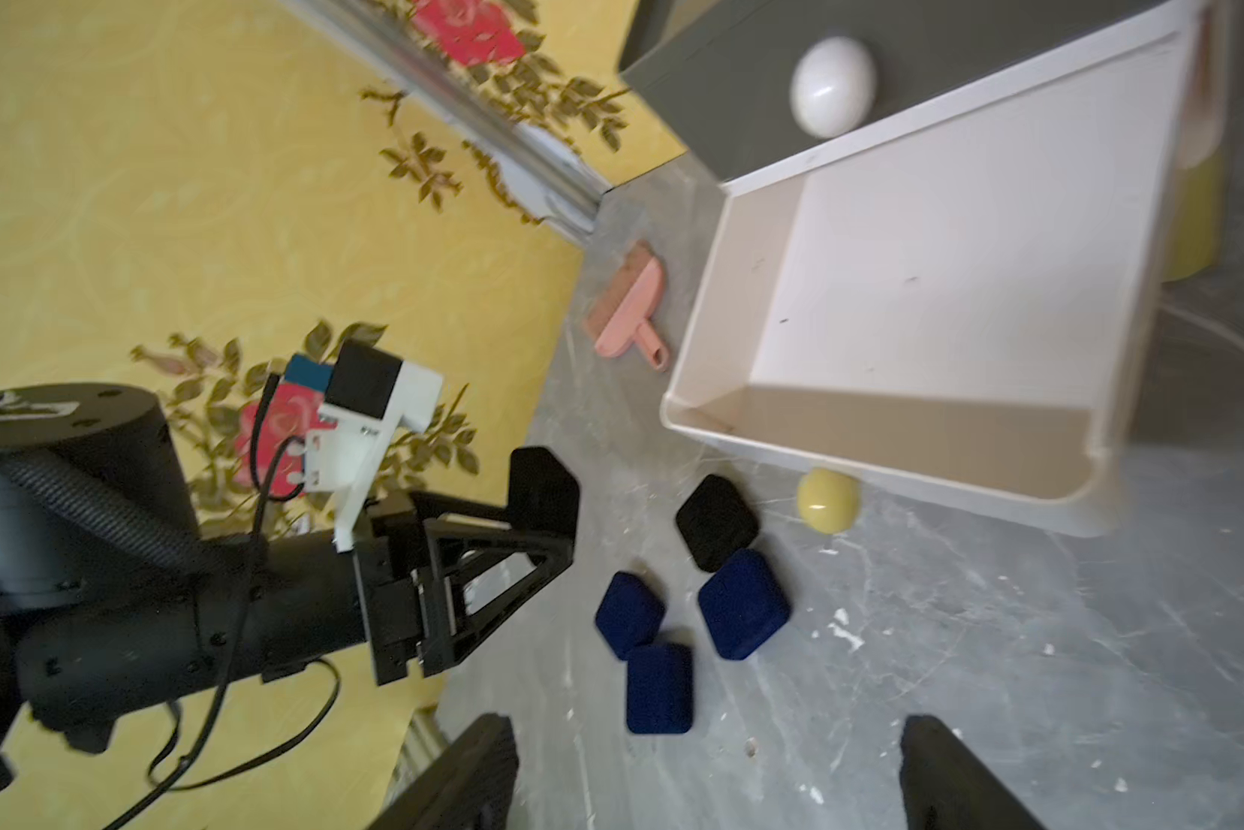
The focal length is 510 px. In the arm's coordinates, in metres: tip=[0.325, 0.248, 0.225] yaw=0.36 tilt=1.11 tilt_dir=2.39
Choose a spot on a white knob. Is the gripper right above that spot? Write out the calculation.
White knob: pixel (835, 76)
Where the gripper would land: (1013, 737)
Gap right in the image ≈ 0.036 m (measured in the arm's xy plane; from this camera angle, the point appears left of the landing spot)
Gap up in the image ≈ 0.201 m
Image right, in the arm's axes = (cos(yaw), sin(yaw)) = (cos(0.36), sin(0.36)) = (0.936, 0.352)
Image up, in the arm's axes = (-sin(yaw), cos(yaw)) = (-0.352, 0.936)
Move = gap right × image right + gap up × image up = 0.036 × (0.936, 0.352) + 0.201 × (-0.352, 0.936) = (-0.037, 0.201) m
New position = tip + move = (0.325, 0.248) + (-0.037, 0.201) = (0.288, 0.449) m
Distance to move = √((-0.037)² + 0.201²) = 0.204 m
Lined up (within 0.02 m)? 0.204 ≥ 0.02, so no
